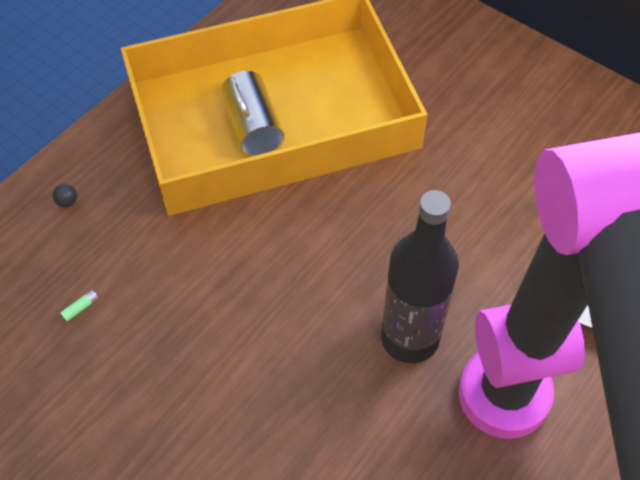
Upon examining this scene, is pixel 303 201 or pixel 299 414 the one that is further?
pixel 303 201

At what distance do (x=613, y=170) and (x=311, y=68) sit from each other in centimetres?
78.8

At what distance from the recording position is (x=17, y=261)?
3.938ft

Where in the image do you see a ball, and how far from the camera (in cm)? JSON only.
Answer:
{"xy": [65, 195], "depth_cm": 122.2}

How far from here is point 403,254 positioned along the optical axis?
95.5cm

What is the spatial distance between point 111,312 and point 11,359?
0.135 meters

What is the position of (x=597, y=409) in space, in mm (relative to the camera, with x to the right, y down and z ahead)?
(338, 207, 1086)

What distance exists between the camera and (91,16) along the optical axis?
8.288ft

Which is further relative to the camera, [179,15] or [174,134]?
[179,15]

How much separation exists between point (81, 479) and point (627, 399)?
2.184 ft

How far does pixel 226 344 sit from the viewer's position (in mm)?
1134

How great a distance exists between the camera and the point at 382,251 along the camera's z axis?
1.207 metres

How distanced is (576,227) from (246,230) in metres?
0.635

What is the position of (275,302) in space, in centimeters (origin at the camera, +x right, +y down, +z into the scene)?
(-5.8, 8.2, 116.6)

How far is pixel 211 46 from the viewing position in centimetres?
135.5

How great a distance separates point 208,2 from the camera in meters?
2.555

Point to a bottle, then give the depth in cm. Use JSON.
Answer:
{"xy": [420, 284], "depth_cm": 95.6}

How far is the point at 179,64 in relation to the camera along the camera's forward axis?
1364mm

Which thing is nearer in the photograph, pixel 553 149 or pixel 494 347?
pixel 553 149
